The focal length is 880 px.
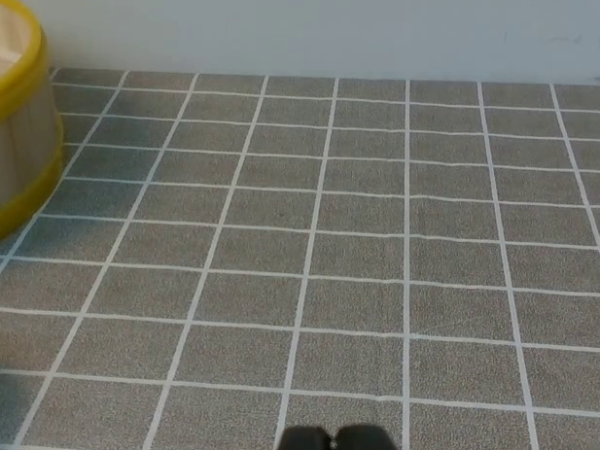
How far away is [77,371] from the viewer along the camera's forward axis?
0.347 m

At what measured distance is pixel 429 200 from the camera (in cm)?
45.9

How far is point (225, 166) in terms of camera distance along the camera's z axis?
1.612 feet

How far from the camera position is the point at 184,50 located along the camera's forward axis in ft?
1.953

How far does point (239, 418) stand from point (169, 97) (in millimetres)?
294

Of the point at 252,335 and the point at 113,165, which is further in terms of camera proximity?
the point at 113,165

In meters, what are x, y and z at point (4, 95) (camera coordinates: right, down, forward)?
(-0.139, -0.061, 0.419)

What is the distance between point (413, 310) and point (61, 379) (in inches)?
5.86

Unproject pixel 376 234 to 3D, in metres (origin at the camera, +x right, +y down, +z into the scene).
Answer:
(0.038, 0.005, 0.432)

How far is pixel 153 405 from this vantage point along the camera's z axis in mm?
330

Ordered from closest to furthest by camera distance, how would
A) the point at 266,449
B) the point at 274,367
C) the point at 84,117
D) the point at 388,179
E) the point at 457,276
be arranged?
the point at 266,449 < the point at 274,367 < the point at 457,276 < the point at 388,179 < the point at 84,117

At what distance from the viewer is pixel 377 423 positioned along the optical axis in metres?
0.322

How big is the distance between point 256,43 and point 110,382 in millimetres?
309

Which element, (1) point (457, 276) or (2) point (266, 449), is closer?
(2) point (266, 449)

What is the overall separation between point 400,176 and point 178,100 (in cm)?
16.5

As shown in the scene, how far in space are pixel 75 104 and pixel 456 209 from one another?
0.256 meters

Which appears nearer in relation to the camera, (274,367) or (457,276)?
(274,367)

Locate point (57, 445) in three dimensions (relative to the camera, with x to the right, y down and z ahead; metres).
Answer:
(-0.087, 0.079, 0.314)

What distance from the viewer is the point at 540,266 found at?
40.8 cm

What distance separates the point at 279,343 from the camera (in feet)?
1.182

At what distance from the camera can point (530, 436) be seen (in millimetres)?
315

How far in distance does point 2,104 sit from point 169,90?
16.9 centimetres

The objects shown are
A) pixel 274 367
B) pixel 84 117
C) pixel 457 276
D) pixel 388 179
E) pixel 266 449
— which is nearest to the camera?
pixel 266 449
